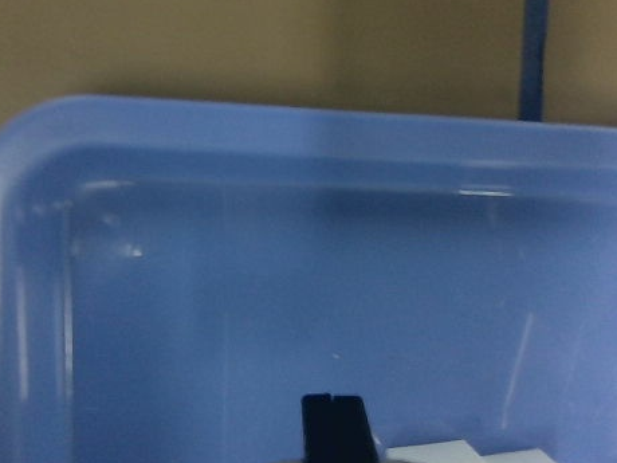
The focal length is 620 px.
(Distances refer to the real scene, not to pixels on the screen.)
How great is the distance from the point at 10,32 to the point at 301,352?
147 mm

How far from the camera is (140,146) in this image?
0.581ft

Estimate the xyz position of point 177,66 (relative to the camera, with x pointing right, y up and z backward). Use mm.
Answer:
(-44, 56, -207)

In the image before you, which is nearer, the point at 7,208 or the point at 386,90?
the point at 7,208

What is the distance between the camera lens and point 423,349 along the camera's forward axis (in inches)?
9.45

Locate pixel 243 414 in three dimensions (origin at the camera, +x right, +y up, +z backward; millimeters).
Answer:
(-24, -66, -227)

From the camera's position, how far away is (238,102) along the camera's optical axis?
0.213 m

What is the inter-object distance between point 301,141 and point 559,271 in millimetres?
126

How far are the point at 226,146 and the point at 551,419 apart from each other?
175 mm

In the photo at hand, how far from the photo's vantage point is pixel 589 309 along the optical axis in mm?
255

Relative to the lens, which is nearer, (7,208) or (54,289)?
(7,208)

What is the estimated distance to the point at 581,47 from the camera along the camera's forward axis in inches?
9.45

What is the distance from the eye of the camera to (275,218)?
0.722 ft

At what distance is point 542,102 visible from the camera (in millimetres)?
239

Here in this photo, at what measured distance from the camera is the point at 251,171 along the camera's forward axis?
202mm

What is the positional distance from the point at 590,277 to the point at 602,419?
0.061 metres

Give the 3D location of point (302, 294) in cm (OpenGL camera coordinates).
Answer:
(-0.2, -2.3, -22.6)

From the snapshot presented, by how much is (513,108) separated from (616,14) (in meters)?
0.055

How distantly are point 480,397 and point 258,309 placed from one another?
0.317 ft

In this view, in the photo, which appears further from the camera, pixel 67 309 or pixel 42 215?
pixel 67 309

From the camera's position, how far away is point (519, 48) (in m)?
0.234

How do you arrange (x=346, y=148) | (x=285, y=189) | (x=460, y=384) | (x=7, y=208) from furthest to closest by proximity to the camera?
(x=460, y=384), (x=285, y=189), (x=346, y=148), (x=7, y=208)

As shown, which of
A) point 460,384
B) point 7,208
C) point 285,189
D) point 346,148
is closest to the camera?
point 7,208
